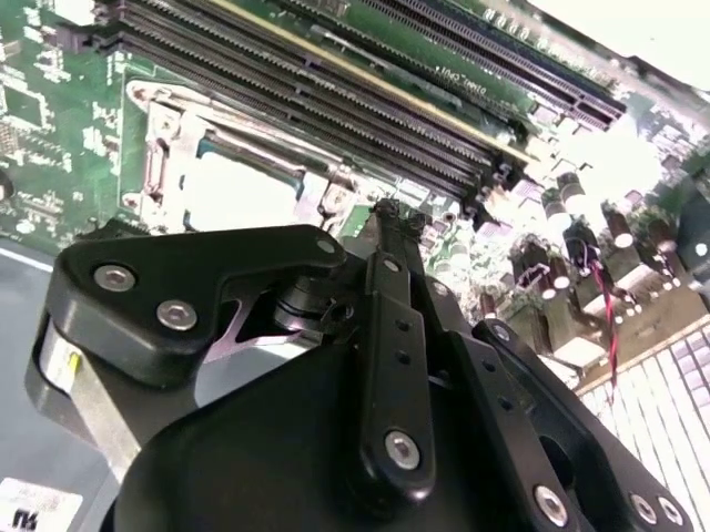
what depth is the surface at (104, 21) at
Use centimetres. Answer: 13.0 cm
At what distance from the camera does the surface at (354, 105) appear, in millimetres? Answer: 150 mm
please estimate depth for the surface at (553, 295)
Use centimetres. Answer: 18.5 cm
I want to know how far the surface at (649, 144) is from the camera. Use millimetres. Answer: 146 mm
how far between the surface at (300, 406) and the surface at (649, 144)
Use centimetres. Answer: 14.6 cm
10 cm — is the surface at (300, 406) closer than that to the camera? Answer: yes
